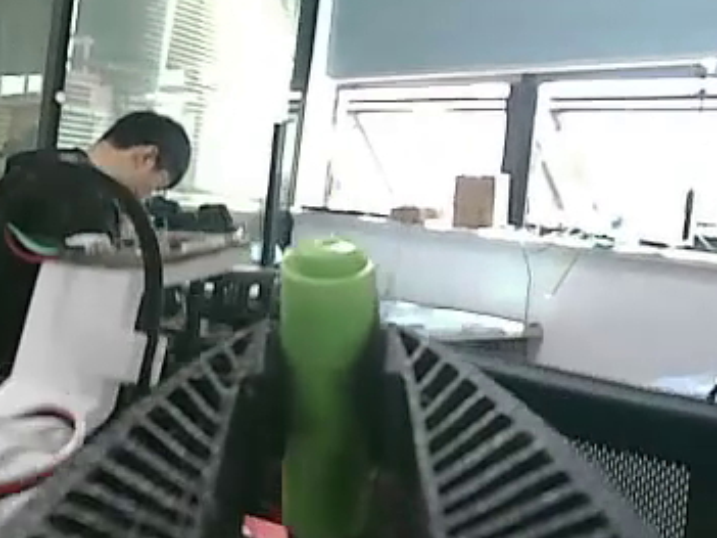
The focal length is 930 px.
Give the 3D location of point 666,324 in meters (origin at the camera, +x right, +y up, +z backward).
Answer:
(0.893, -0.159, -2.690)

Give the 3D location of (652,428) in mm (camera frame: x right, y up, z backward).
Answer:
(156, -84, -498)

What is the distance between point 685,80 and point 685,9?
228mm

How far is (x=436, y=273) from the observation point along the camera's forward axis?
11.040 feet

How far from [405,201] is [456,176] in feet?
0.858

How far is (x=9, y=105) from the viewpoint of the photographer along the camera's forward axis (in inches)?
129.08

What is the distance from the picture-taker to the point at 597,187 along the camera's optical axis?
289.5cm

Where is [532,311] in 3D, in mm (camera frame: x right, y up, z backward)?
(569, -140, -3046)

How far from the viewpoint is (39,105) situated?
10.936 feet

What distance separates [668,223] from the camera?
2.720 metres

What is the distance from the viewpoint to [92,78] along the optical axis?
3.448 metres

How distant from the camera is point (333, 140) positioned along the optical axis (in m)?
3.770

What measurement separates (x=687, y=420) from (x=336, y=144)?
10.950ft

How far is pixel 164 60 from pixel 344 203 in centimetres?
90.2

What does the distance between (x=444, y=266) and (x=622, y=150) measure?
0.798 metres

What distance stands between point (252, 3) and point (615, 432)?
3.488m

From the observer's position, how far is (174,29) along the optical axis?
3.581m

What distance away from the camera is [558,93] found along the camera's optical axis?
9.862ft
